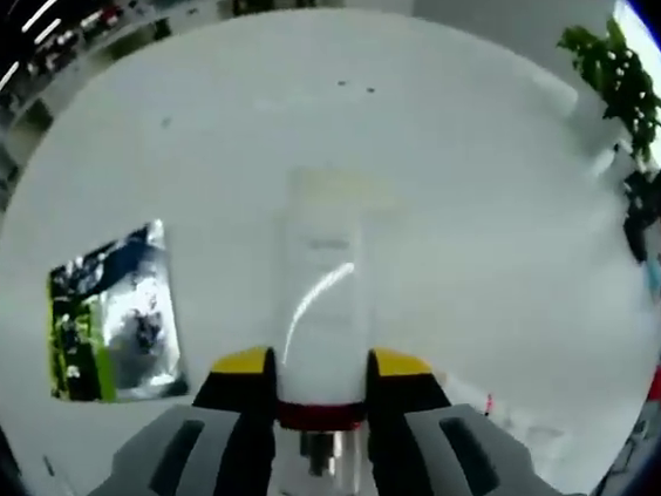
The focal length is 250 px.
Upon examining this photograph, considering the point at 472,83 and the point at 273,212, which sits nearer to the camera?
the point at 273,212

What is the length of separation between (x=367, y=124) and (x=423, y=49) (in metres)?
0.355

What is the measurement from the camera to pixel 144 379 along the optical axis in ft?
0.373

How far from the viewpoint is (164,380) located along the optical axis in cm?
11.6

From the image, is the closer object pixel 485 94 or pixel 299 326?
pixel 299 326

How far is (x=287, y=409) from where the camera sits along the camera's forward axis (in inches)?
3.24

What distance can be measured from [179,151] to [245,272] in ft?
0.486

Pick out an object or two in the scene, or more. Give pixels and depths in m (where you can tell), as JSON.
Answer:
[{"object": "white table", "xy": [477, 174], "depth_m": 0.207}, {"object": "green foil sachet", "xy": [108, 314]}, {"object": "clear bottle", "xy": [320, 279]}, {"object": "plant", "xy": [618, 68]}]

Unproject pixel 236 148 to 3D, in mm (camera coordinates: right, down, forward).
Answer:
(-84, -89, 198)

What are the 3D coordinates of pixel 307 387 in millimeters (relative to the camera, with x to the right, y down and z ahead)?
(-9, 55, 87)

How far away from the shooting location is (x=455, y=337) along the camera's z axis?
143mm

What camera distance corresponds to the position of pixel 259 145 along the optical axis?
0.201 m

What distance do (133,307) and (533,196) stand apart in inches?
15.36

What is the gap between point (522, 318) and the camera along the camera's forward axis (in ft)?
0.489

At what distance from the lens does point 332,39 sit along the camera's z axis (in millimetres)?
341

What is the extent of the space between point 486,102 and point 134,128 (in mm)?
511

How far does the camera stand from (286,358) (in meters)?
0.094

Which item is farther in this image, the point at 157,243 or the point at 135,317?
the point at 157,243
